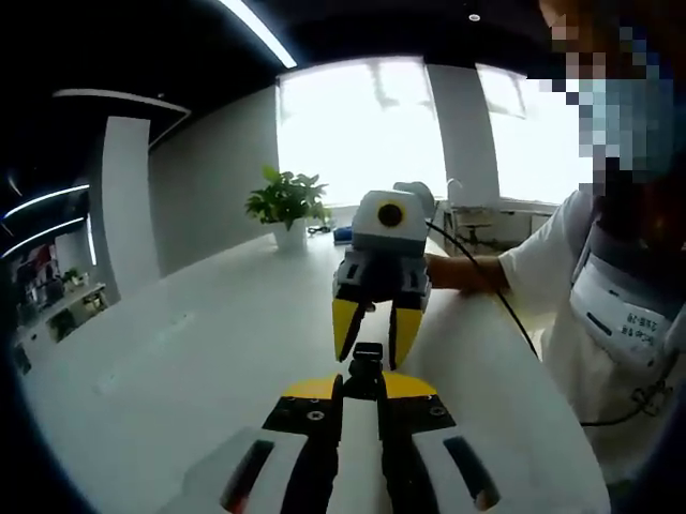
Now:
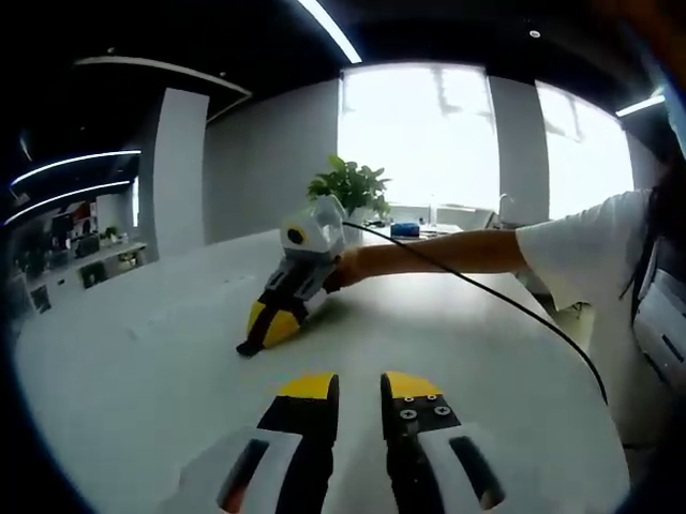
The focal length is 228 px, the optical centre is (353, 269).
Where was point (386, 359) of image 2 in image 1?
hidden
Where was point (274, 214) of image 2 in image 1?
[223, 235]
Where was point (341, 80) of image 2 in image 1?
[277, 87]
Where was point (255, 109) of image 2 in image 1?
[195, 127]
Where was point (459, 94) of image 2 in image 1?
[397, 87]
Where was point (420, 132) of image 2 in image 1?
[360, 129]
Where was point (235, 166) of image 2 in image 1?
[181, 189]
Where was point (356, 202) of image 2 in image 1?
[294, 214]
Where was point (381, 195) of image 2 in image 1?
[319, 201]
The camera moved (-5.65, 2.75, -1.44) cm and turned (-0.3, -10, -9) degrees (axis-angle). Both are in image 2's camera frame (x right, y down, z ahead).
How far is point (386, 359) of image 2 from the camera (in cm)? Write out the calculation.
Match in image 1: hidden, so can't triangulate
Estimated depth ~ 22.3 cm
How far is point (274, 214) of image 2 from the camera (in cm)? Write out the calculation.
Match in image 1: (223, 235)
Lens distortion: too large to triangulate
Estimated depth ~ 278.0 cm
